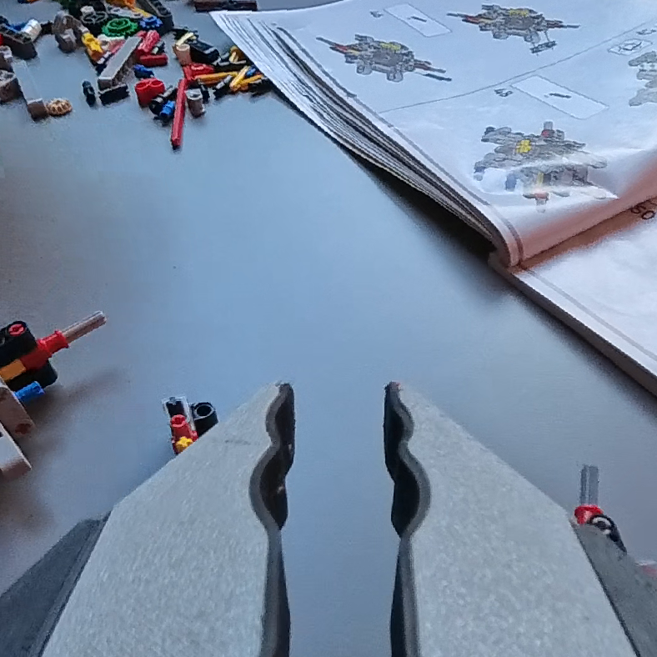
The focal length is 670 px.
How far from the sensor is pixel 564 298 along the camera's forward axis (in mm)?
257

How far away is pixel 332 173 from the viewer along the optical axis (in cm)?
33.5

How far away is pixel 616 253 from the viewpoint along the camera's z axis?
27.5 cm

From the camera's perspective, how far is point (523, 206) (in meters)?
0.281

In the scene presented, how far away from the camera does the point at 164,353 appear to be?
0.825 feet

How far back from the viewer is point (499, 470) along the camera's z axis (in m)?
0.104
